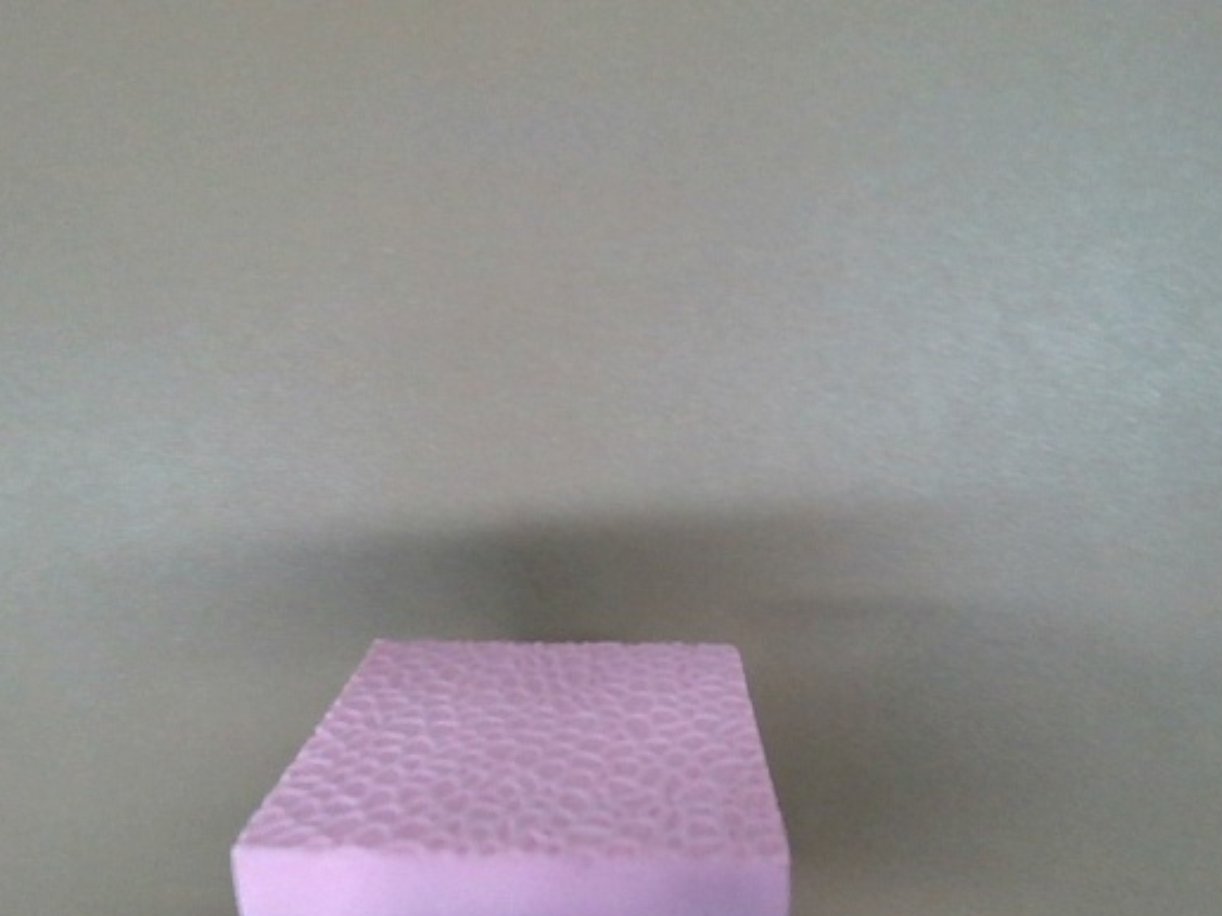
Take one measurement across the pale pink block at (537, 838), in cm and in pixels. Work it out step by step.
True size ≈ 5.9 cm
Edge pixels: (240, 838), (784, 838)
Apparent size = 784 − 240 = 544 px
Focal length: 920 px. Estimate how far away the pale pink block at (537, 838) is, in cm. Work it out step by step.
Distance from the camera = focal length × true size ÷ apparent size = 920 × 5.9 ÷ 544 = 10.0 cm
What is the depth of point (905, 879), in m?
0.217
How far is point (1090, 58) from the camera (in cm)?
18.9
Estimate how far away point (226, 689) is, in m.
0.249
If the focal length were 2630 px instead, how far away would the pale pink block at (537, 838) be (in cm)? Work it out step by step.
Distance from the camera = focal length × true size ÷ apparent size = 2630 × 5.9 ÷ 544 = 28.5 cm
